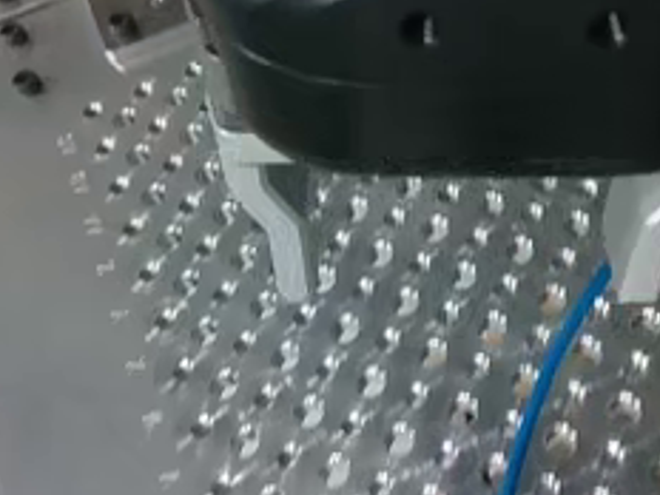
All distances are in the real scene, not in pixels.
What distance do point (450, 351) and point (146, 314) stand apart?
0.324 feet

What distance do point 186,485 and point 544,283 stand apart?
4.74 inches

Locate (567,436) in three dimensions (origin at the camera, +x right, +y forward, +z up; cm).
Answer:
(6.6, 23.5, -5.2)

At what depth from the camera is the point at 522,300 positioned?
10.16 inches

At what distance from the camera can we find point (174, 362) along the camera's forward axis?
27.1 centimetres

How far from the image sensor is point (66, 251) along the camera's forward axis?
301 mm

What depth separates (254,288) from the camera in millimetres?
279

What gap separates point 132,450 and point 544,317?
0.13m

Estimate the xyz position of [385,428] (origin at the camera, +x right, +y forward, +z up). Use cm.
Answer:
(1.6, 24.6, -5.2)

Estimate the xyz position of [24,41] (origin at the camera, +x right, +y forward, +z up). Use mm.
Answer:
(-123, 362, 83)

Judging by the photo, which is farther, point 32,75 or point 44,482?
point 32,75

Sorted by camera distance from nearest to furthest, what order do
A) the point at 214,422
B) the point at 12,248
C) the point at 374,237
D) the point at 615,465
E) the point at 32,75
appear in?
the point at 615,465 → the point at 214,422 → the point at 374,237 → the point at 12,248 → the point at 32,75

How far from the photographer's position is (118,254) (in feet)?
0.97

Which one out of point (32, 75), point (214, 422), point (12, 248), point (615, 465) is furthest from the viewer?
point (32, 75)

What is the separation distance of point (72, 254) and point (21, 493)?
8.1 cm

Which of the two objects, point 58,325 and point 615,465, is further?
point 58,325

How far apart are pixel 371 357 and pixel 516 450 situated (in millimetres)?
52

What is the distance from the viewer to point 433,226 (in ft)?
0.92

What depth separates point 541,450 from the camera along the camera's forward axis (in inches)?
9.18

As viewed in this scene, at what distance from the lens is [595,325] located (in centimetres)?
24.9

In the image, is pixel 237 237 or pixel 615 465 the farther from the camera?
pixel 237 237

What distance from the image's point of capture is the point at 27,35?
363 mm

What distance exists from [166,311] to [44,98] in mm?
115
